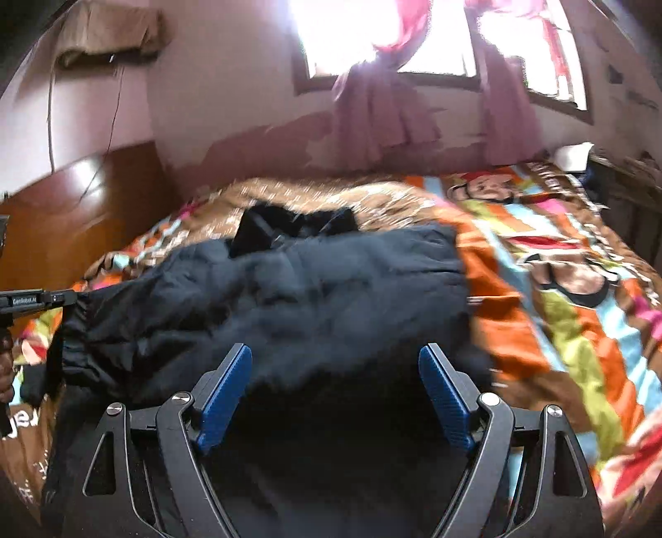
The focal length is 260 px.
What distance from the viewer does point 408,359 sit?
166mm

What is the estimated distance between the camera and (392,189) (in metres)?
0.503

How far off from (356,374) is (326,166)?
3.633 ft

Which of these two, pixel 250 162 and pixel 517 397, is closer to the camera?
pixel 517 397

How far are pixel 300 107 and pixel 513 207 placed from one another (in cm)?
98.0

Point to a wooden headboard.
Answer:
(83, 207)

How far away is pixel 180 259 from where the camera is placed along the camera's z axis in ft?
1.222

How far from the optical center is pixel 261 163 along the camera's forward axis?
3.717 ft

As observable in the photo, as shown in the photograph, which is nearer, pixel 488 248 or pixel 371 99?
pixel 488 248

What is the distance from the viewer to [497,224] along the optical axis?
21.74 inches

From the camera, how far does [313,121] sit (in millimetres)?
1002

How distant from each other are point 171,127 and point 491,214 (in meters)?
1.575

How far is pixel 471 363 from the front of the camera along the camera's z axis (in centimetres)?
14.9

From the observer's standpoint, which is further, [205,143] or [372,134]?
[205,143]

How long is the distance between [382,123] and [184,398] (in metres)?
1.091

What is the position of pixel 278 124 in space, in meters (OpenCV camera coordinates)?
(-0.258, -0.732, 1.024)

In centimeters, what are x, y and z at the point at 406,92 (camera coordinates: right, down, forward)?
(31.4, -79.0, 83.2)

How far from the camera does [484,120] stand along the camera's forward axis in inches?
33.45
